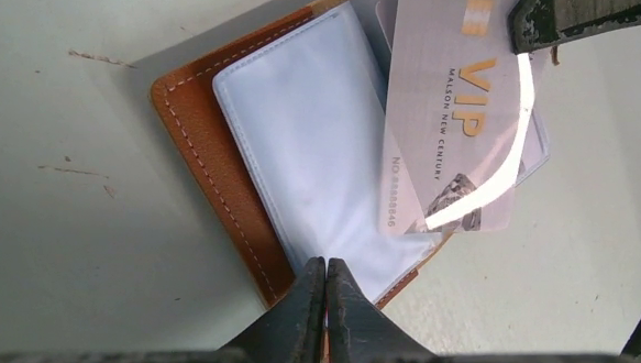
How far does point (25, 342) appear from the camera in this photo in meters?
0.109

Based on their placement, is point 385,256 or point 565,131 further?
point 565,131

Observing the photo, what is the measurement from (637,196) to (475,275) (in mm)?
176

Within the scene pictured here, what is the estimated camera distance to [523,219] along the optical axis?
0.755ft

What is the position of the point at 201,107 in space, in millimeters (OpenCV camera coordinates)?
(-31, -20, 127)

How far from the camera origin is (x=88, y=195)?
11.8 centimetres

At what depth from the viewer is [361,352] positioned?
0.075m

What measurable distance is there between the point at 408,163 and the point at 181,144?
0.075 meters

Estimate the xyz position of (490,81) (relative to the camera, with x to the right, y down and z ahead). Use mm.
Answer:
(57, -33, 160)

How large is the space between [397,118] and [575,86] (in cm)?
15.5

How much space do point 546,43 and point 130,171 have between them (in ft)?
0.430

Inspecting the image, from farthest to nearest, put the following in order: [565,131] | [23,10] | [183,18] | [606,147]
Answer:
1. [606,147]
2. [565,131]
3. [183,18]
4. [23,10]

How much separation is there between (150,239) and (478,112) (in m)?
0.113

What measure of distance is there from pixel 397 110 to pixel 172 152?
7.3 centimetres

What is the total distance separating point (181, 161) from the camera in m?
0.132

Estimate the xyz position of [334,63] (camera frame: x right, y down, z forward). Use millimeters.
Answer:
(4, -36, 148)

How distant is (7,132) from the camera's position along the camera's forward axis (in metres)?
0.109

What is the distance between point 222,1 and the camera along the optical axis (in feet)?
0.458

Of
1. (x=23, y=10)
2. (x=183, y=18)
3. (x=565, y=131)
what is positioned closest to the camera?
(x=23, y=10)

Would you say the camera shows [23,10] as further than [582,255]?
No

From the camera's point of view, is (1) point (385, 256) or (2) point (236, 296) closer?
(2) point (236, 296)

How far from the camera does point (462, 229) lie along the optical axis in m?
0.172

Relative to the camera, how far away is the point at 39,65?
0.113m
